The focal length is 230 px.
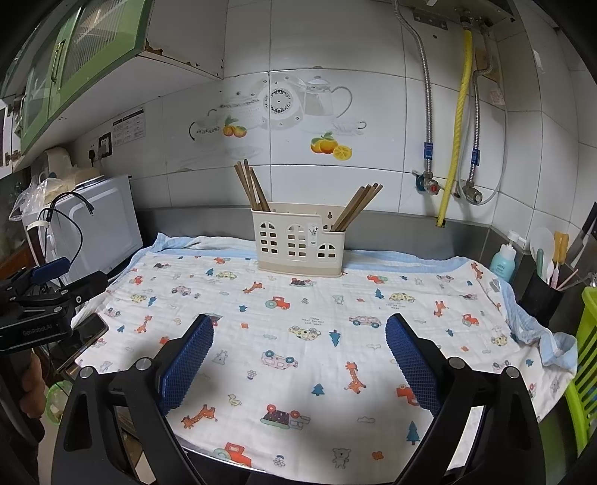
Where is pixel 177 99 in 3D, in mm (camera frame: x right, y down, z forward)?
(-340, -434, 472)

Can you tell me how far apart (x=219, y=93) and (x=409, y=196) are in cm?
55.9

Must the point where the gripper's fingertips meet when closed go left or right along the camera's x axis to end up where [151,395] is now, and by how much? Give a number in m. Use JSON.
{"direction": "left", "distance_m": 0.049}

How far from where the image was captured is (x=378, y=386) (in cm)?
26.0

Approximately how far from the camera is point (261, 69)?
0.425 meters

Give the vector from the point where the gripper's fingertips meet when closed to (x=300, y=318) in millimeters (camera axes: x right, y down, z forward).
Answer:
(3, 74, 258)

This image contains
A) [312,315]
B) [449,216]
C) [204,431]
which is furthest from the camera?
[449,216]

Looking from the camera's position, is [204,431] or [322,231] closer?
[204,431]

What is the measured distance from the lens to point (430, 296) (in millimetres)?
419

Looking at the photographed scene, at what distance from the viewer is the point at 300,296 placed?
0.441m

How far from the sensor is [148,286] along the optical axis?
0.454 meters

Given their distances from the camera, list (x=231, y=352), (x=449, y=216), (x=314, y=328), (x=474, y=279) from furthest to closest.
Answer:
1. (x=449, y=216)
2. (x=474, y=279)
3. (x=314, y=328)
4. (x=231, y=352)

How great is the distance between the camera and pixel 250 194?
442mm

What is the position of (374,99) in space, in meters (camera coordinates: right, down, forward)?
(0.181, -0.363, 0.429)

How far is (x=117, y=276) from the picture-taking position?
48.5cm

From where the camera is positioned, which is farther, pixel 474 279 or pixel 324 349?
pixel 474 279

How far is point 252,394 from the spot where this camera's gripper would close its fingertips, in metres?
0.203

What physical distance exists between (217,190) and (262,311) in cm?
37.2

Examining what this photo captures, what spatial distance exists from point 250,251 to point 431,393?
0.559m

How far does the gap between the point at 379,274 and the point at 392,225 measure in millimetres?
137

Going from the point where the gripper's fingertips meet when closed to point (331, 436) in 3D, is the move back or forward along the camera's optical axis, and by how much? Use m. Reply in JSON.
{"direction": "forward", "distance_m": 0.072}

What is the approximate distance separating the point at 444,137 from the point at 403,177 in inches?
6.37

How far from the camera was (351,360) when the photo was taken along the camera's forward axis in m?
0.305

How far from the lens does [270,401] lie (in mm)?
247

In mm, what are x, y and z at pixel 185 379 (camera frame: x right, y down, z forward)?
(-46, 52, 76)

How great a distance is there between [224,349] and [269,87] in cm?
56.6

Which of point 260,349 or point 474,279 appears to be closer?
point 260,349
